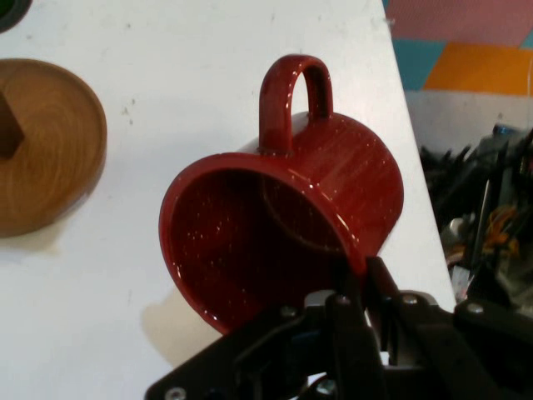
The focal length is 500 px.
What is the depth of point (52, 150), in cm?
36.5
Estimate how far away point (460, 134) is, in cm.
117.6
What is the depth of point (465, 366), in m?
0.102
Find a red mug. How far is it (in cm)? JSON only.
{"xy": [258, 220], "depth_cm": 25.8}
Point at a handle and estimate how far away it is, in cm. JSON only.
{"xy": [281, 75], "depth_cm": 17.8}
